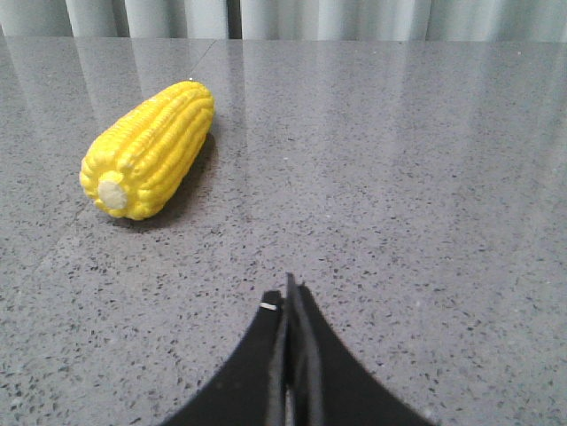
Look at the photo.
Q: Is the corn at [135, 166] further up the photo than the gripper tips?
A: Yes.
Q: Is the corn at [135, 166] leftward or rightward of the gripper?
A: Left for the corn at [135, 166].
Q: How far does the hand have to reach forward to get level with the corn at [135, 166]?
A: Something like 12.2 cm.
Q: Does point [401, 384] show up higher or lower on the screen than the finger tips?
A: In the camera image, point [401, 384] appears lower than the finger tips.
